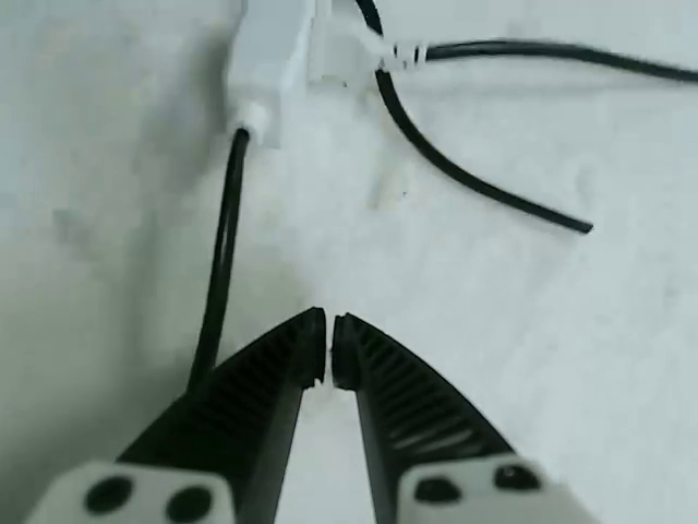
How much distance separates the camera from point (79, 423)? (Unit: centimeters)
About 14.0cm
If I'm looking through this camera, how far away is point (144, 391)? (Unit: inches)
About 5.7in
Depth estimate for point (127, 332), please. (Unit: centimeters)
About 14.8cm
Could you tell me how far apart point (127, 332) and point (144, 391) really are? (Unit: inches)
About 0.7in
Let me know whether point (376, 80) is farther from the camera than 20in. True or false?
False
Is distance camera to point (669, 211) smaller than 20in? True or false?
True
